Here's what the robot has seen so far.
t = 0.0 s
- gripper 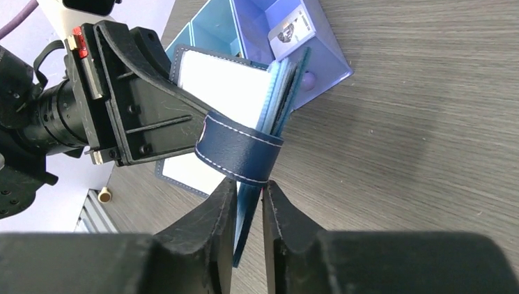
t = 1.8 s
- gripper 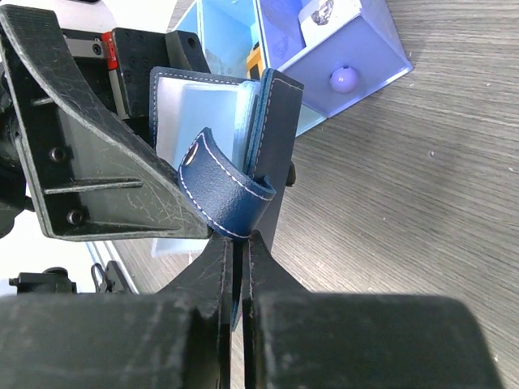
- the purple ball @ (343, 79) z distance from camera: 24 cm
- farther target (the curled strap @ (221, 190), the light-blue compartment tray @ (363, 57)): the light-blue compartment tray
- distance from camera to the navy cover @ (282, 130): 13 cm
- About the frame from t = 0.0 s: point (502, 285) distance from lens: 3 cm
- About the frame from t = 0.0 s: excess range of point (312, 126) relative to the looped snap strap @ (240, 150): 19 cm
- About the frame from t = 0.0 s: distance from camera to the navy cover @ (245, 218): 13 cm
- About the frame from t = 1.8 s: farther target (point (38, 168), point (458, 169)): point (458, 169)
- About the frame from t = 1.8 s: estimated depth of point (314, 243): 29 cm
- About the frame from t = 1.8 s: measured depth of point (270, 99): 12 cm
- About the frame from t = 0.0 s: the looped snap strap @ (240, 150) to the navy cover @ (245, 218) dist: 3 cm
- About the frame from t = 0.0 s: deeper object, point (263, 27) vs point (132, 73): point (263, 27)
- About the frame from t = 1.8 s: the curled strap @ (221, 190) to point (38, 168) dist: 9 cm
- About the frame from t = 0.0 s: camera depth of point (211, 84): 17 cm
